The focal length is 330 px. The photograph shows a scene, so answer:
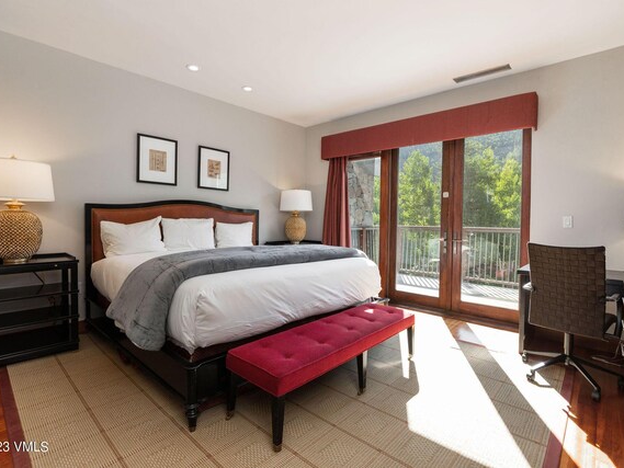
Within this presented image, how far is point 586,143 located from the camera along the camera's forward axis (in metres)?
2.97

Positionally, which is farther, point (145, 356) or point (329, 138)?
point (329, 138)

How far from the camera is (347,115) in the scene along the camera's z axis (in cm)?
484

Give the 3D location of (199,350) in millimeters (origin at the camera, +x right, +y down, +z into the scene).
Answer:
(-632, 653, 1878)

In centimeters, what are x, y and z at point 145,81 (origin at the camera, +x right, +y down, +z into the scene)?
(-184, -168, 370)

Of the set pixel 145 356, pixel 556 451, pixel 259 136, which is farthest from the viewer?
pixel 259 136

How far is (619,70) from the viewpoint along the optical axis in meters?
2.81

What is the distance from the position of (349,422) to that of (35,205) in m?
3.25

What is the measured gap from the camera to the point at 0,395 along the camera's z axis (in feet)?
7.12

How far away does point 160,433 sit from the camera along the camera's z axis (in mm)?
1790

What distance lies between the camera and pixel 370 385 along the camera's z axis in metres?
2.29

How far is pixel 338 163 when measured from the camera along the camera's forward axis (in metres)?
4.96

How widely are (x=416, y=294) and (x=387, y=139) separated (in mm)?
2038

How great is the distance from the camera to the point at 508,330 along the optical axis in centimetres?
339

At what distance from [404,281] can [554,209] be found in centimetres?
191

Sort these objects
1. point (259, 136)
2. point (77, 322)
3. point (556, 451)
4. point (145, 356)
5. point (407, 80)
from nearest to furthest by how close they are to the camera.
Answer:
point (556, 451)
point (145, 356)
point (77, 322)
point (407, 80)
point (259, 136)

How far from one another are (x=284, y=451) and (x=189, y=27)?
3.07 meters

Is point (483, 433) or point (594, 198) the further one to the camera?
point (594, 198)

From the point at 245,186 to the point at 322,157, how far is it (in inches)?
50.6

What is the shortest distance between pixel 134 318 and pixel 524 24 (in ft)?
11.4

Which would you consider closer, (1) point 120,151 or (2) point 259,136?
(1) point 120,151

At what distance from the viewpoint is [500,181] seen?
3.56 meters

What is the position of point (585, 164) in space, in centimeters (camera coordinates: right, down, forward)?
(251, -63, 298)
